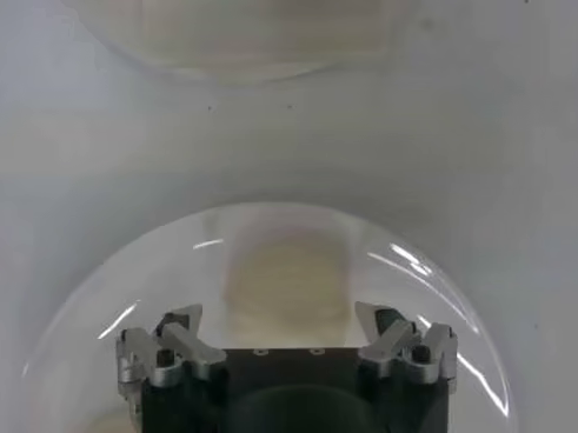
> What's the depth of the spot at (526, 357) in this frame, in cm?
28.0 cm
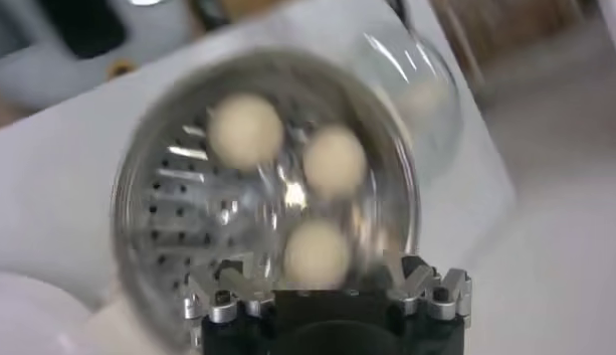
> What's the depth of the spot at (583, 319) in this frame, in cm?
47.5 cm
